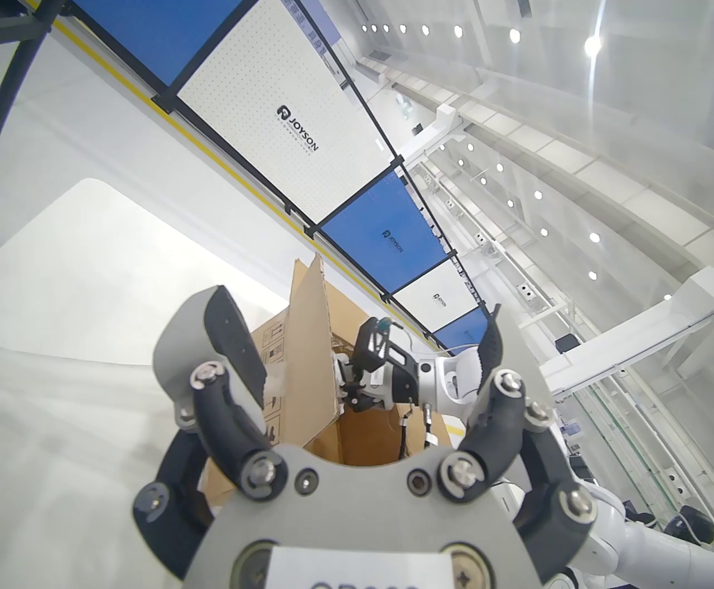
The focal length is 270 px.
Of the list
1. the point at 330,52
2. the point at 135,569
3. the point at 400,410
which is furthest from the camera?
the point at 330,52

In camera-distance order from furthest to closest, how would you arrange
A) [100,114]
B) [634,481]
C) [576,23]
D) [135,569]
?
[634,481] > [576,23] > [100,114] > [135,569]

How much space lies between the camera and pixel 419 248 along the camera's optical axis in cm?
323.0

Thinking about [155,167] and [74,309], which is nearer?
[74,309]

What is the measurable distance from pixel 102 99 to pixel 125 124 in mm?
165

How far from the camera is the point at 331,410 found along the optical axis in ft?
0.732

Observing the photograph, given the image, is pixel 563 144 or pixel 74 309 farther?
pixel 563 144

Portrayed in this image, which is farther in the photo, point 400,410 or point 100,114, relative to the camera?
point 100,114

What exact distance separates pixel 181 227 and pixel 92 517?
1468 mm

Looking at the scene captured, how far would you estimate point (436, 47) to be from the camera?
6.859 m

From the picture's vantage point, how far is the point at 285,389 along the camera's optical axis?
1.019 feet

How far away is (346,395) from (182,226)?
148.8 centimetres

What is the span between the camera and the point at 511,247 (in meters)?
7.590

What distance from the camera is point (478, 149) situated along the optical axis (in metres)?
7.509

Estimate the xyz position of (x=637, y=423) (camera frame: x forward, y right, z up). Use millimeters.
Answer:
(5979, 6740, -3184)

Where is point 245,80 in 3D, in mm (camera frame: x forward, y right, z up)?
(1796, -835, 1516)

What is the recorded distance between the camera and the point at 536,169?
6572mm

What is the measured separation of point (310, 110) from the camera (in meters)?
2.012

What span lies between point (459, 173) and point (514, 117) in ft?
6.438

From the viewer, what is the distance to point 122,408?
12.14 inches

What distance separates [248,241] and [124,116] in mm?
964

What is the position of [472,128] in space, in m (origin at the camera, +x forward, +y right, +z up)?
(7.471, 3.121, 4.781)

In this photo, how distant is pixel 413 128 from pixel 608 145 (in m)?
4.672
